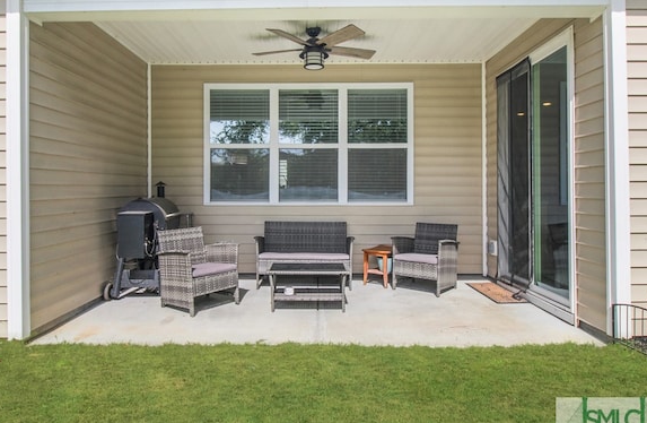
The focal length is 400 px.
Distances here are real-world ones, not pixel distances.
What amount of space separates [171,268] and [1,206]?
156cm

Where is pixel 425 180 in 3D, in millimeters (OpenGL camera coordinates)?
(1497, 459, -5958)

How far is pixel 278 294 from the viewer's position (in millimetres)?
4170

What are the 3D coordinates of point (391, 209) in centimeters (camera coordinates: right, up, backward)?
(100, 2, -596)

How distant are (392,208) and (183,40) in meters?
3.64

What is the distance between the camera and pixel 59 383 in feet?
8.31

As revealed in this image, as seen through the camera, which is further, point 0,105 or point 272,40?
point 272,40

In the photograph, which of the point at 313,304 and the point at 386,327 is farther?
the point at 313,304

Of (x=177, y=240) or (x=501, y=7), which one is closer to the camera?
(x=501, y=7)

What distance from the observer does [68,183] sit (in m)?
3.86

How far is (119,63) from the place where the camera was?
4934mm

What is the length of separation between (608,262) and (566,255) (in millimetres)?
646

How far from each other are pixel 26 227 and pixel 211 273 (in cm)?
170

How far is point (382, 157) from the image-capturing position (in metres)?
6.02

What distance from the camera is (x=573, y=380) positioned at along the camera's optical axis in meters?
2.66

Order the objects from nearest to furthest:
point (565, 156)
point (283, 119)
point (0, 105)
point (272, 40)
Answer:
point (0, 105)
point (565, 156)
point (272, 40)
point (283, 119)

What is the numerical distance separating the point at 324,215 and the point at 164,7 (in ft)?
11.4

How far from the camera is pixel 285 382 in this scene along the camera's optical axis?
256 cm

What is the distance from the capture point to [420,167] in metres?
5.95

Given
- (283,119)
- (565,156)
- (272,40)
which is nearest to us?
(565,156)

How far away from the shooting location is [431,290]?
17.0 feet

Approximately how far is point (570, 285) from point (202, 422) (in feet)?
11.5

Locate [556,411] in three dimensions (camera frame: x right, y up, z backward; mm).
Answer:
(1303, -1119, -2295)
